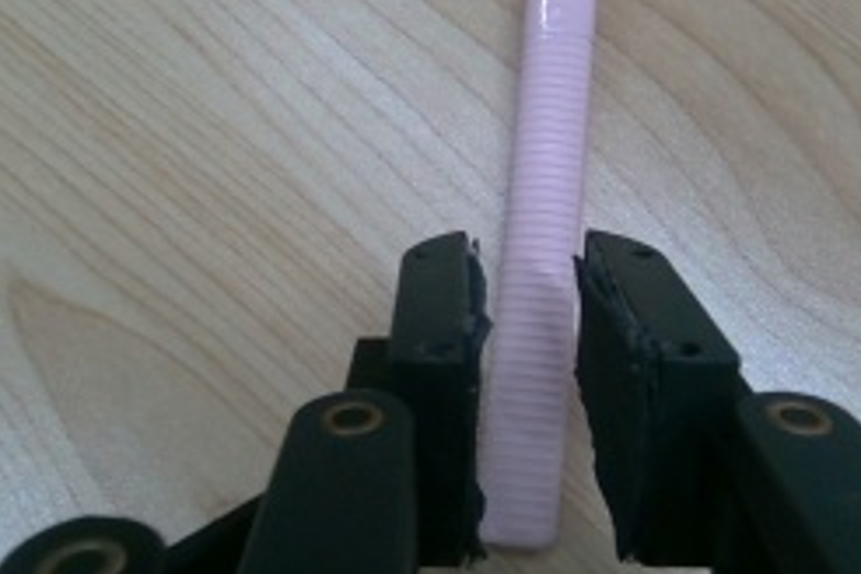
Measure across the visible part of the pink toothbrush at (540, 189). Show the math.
True size: about 1.3 cm
Endpoints: (510, 187), (584, 194)
Size in the image = sqrt((584 - 510)^2 + (194 - 187)^2) = 74 px
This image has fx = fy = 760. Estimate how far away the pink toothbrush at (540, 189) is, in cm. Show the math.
Distance from the camera = focal length * true size / size in the image = 760 * 1.3 / 74 = 13.4 cm
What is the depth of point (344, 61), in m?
0.148
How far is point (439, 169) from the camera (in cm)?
14.0
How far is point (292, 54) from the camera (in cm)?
15.0
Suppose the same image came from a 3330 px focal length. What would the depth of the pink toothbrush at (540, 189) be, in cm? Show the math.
Distance from the camera = focal length * true size / size in the image = 3330 * 1.3 / 74 = 58.5 cm
